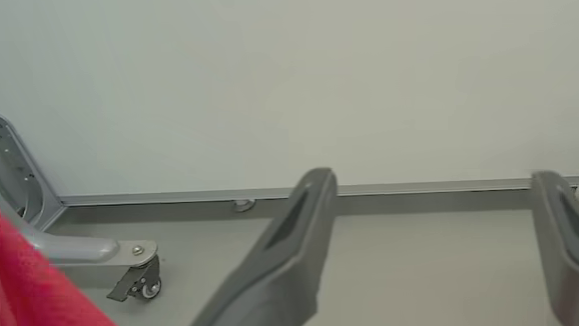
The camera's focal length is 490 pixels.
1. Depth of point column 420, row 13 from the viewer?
569 millimetres
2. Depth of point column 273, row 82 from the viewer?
681 millimetres
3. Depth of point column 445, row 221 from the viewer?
743 millimetres
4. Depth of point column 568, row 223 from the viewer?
83 millimetres
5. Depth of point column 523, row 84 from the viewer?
584 millimetres
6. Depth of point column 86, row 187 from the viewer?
888 millimetres
